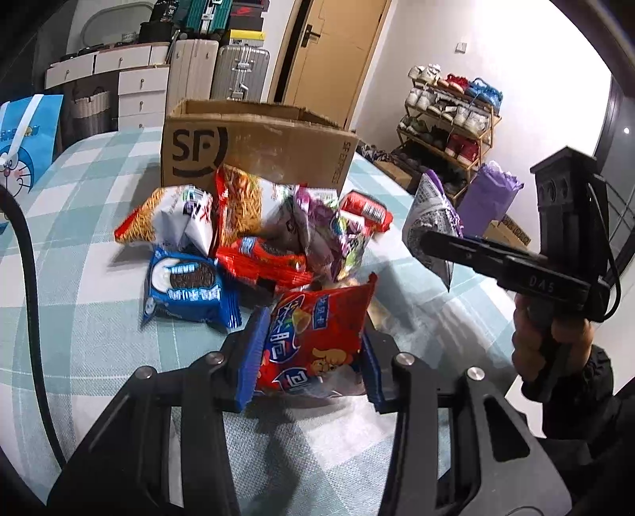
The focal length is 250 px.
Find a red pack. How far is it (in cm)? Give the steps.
Pixel: (356, 203)
Opposite edges: (345, 195), (389, 224)
Apparent size = √((389 - 345)² + (224 - 195)²) = 53 px
Actual size ≈ 8.5 cm
Depth = focal length · actual size / apparent size = 250 · 8.5 / 53 = 40.1 cm
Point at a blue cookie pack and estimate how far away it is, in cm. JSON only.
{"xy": [186, 287], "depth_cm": 18.7}
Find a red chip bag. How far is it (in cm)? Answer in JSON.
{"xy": [314, 335], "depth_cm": 11.1}
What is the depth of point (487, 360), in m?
0.239
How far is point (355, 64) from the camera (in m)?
2.297
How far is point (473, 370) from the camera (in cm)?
6.4
